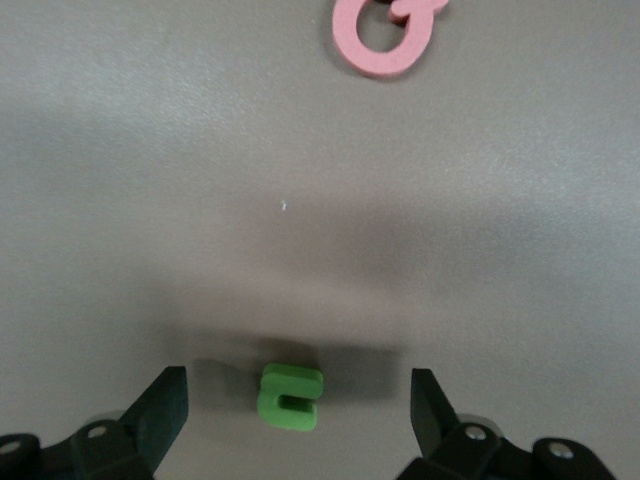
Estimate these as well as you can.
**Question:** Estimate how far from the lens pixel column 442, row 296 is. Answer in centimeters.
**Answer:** The camera is 15.2 centimeters from pixel column 442, row 296.

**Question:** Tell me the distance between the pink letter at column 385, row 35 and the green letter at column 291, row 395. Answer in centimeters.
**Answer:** Roughly 13.7 centimeters in a straight line.

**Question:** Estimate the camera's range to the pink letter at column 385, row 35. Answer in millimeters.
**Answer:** Maybe 134 millimeters.

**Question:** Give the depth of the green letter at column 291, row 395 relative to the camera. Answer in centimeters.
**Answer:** Around 15.0 centimeters.

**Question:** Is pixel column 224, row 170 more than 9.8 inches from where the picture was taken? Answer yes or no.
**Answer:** no

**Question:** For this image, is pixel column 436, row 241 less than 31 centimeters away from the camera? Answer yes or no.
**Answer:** yes

